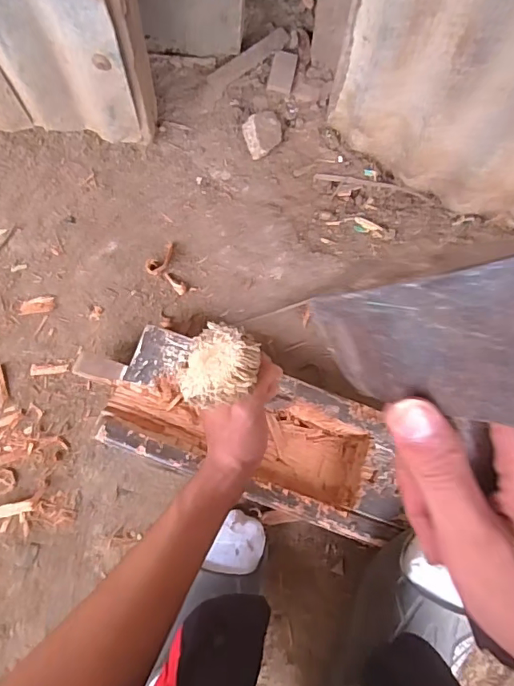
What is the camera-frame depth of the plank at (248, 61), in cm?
64.9
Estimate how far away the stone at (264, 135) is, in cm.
63.9
